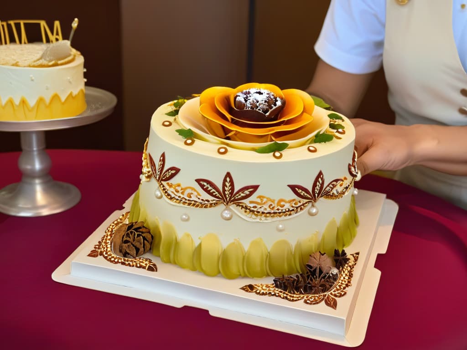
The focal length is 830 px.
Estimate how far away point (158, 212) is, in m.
0.845
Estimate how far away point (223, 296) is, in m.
0.793
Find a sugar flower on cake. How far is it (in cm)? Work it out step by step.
Pixel: (256, 115)
Edges: (182, 115), (328, 119)
Apparent size = sqrt((328 - 182)^2 + (119 - 115)^2) = 146 px
Physical size: about 14.6 cm
Distance from the camera = focal length * physical size / apparent size = 830 * 14.6 / 146 = 83.0 cm
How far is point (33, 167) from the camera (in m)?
0.978
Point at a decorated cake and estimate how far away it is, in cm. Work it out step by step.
Pixel: (247, 182)
Edges: (135, 193), (355, 172)
Apparent size = sqrt((355 - 135)^2 + (193 - 172)^2) = 221 px
Physical size: about 21.8 cm
Distance from the camera = focal length * physical size / apparent size = 830 * 21.8 / 221 = 81.9 cm
